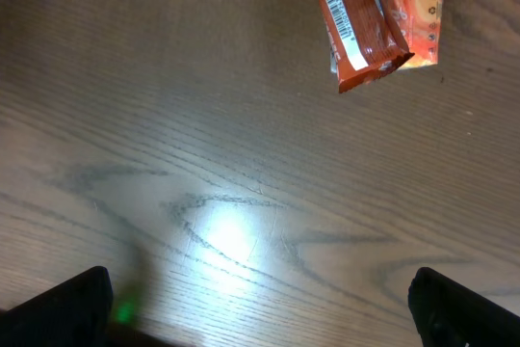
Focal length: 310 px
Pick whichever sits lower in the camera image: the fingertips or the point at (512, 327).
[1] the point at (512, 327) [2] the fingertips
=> [1] the point at (512, 327)
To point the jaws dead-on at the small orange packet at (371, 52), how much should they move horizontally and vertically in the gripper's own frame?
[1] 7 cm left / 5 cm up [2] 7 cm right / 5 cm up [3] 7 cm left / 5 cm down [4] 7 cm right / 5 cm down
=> [2] 7 cm right / 5 cm up
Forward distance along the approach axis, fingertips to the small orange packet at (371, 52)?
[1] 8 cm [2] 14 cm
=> [2] 14 cm
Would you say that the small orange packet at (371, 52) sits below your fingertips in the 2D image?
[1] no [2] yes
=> [1] no
